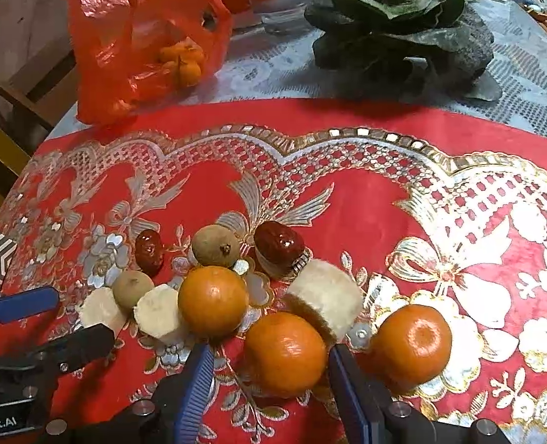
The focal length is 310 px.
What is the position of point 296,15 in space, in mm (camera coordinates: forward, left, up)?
(317, -29, 263)

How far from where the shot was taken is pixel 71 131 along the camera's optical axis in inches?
15.23

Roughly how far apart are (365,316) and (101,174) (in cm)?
27.1

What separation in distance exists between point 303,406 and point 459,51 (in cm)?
25.2

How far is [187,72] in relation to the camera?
11.44 inches

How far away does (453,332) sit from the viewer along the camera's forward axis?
0.115 meters

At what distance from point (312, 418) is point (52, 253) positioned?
0.865 ft

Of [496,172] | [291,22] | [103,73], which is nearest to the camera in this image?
[496,172]

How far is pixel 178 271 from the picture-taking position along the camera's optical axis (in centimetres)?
17.5

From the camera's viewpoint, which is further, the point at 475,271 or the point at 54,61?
the point at 54,61

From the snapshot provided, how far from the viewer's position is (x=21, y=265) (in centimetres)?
24.4

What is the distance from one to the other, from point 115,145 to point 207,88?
0.385 ft

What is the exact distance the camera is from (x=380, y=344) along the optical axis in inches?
4.14

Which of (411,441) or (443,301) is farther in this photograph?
(443,301)

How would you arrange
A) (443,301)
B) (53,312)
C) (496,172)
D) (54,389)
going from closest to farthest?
1. (54,389)
2. (443,301)
3. (496,172)
4. (53,312)

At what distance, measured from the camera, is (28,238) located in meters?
0.264

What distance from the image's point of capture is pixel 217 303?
0.126 meters

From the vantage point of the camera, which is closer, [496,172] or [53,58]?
[496,172]

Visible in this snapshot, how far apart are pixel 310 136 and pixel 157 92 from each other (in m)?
0.200

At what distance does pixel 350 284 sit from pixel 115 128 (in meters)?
0.323

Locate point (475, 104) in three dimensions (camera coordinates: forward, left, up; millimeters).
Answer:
(196, -163, 104)

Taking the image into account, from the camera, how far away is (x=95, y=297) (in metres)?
0.161

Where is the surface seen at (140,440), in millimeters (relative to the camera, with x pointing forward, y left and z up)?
(53, 32, -50)
